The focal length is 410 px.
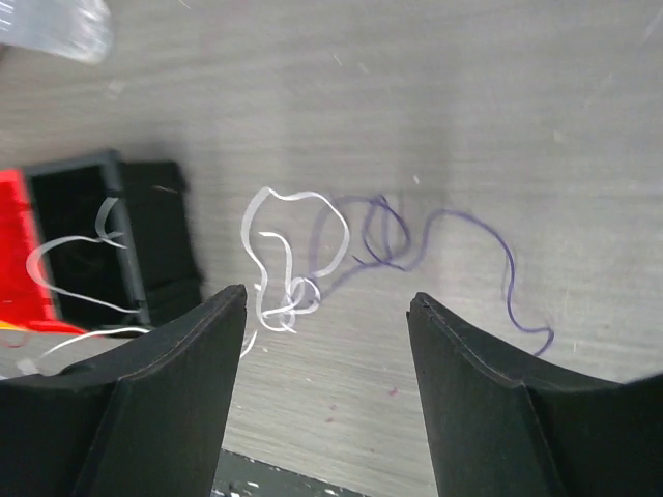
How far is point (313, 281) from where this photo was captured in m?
0.349

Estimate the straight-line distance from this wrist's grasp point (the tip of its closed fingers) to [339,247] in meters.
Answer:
0.185

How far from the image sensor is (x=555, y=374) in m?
0.073

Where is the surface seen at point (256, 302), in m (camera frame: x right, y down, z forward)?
(-0.071, 0.051, 0.377)

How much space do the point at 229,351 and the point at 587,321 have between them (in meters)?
0.252

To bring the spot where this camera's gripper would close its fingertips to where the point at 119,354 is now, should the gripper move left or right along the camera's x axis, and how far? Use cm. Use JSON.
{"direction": "left", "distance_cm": 4.2}

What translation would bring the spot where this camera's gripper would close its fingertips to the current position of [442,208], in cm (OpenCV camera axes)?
(8.3, -4.7, 14.6)

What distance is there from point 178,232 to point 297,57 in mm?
187

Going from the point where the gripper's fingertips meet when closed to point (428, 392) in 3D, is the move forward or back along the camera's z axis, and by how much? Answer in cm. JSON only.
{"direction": "back", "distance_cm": 3.0}

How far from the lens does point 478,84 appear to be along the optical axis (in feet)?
0.885

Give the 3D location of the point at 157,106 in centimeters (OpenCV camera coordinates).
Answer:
(-16.3, -13.2, 37.6)

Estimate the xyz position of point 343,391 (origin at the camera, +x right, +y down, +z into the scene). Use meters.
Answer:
(0.009, 0.128, 0.360)

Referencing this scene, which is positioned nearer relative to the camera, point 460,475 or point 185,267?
point 460,475

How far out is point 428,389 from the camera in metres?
0.119

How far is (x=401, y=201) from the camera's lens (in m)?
0.306

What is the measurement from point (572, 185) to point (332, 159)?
0.556 feet

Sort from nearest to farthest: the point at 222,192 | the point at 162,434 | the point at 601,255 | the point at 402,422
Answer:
the point at 162,434 → the point at 601,255 → the point at 402,422 → the point at 222,192

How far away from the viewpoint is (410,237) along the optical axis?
309 millimetres

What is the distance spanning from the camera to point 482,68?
267mm

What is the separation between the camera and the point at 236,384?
408 millimetres

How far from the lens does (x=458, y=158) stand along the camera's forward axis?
28.4cm

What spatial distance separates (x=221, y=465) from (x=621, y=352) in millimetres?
395

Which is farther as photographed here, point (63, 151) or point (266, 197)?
point (63, 151)

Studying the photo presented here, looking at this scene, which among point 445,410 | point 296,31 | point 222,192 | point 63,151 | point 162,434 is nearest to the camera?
point 162,434

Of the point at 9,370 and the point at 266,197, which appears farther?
the point at 9,370

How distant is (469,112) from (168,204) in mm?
261
